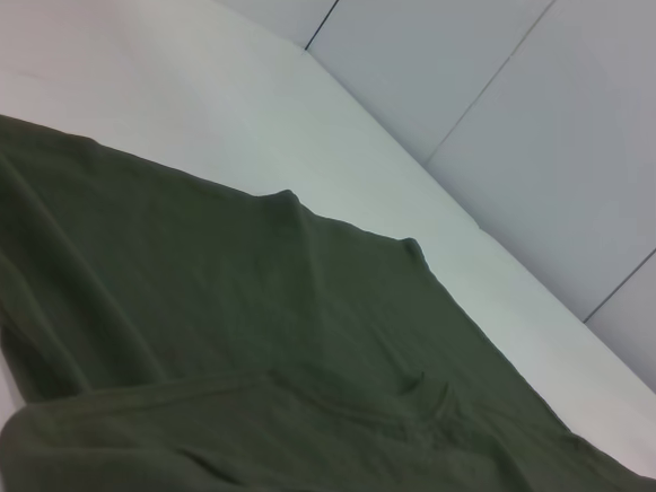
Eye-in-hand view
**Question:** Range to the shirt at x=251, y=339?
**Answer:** around 40.8 centimetres

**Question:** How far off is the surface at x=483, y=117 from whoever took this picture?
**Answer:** around 119.2 centimetres

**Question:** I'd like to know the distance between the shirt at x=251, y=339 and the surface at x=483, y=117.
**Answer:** around 88.9 centimetres

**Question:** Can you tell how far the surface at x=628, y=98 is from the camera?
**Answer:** around 105.2 centimetres

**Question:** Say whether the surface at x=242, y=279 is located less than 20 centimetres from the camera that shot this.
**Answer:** no

